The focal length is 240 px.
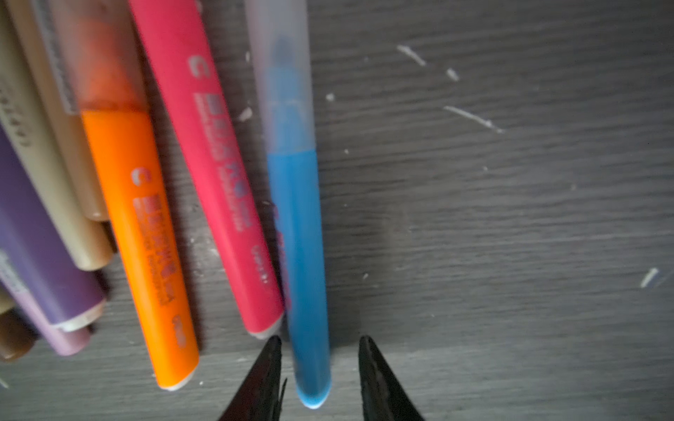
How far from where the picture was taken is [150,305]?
0.079 m

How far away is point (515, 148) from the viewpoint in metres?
0.074

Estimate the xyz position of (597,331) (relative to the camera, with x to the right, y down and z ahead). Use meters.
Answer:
(0.112, 0.046, 0.097)

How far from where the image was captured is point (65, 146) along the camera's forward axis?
0.220 feet

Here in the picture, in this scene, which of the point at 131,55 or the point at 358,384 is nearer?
the point at 131,55

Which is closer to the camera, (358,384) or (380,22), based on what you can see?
(380,22)

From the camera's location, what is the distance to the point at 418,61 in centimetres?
6.6

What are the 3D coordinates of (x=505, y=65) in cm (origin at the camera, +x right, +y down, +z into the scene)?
(5.1, -3.9, 6.6)

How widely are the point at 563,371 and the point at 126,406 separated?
20.8 cm

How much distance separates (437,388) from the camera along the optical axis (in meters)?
0.110

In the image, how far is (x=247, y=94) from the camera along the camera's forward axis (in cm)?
7.0

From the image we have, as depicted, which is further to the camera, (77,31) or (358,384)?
(358,384)

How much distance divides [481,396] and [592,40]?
134 mm

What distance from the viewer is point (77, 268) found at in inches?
3.23

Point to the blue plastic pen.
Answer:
[302,236]

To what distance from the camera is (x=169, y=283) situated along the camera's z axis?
81 mm

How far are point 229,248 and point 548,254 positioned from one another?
0.366ft

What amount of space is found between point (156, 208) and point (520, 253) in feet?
0.413
